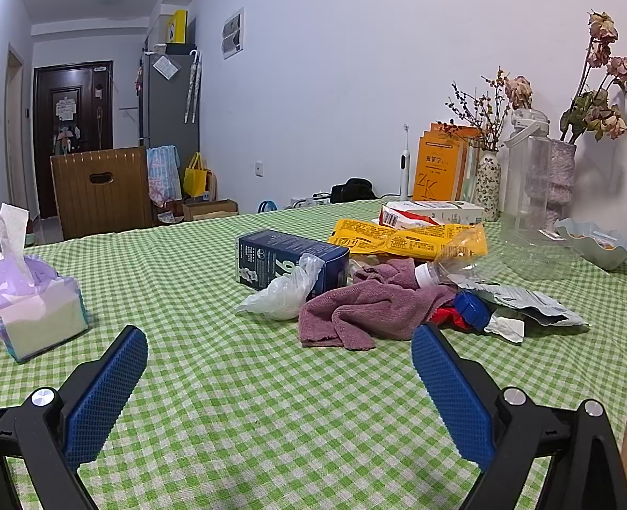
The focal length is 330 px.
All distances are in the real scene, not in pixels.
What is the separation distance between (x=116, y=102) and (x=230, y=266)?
447.7cm

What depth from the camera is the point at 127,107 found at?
365.7cm

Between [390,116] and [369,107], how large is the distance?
115 mm

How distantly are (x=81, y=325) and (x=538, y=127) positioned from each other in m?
0.801

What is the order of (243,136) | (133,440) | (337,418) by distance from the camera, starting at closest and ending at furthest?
1. (133,440)
2. (337,418)
3. (243,136)

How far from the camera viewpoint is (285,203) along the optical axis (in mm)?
1845

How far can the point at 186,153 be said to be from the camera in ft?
9.149

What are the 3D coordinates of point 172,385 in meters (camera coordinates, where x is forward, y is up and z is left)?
(0.228, -0.104, 0.108)

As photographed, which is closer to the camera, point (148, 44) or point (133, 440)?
point (133, 440)

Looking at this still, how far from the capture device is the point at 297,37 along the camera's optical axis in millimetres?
1462

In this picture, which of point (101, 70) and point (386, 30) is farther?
point (101, 70)

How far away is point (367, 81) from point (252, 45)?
109.1cm

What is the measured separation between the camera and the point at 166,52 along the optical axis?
7.979ft

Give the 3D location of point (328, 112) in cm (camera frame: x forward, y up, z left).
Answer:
(141.4, 64.9, -7.9)

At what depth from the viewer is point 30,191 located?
9.736 ft

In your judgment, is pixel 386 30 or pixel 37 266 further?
pixel 386 30

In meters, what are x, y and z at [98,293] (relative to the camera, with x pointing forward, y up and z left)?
(0.347, -0.052, 0.267)

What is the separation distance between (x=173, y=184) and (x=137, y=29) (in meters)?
2.836

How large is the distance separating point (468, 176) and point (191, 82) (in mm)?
2723

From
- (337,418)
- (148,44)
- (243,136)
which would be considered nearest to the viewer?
(337,418)

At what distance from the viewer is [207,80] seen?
250.1 centimetres

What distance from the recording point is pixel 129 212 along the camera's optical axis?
3.536 feet

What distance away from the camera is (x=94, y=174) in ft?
3.228
